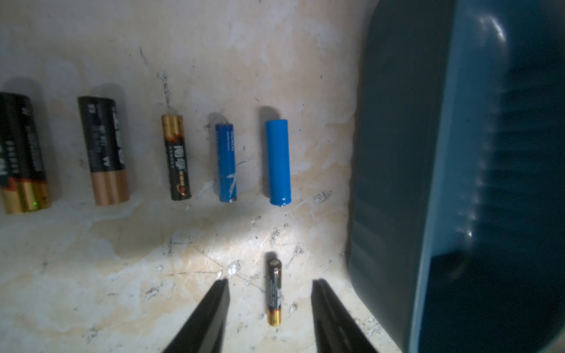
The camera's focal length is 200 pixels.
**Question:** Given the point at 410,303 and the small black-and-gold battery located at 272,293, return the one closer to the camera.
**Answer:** the point at 410,303

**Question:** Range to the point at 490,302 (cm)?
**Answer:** 15.7 cm

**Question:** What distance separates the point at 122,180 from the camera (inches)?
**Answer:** 3.9 in

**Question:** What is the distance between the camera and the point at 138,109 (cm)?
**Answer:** 10.5 cm

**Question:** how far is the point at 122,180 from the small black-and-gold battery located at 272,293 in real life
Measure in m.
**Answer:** 0.110 m

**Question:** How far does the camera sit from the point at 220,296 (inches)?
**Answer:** 3.3 in

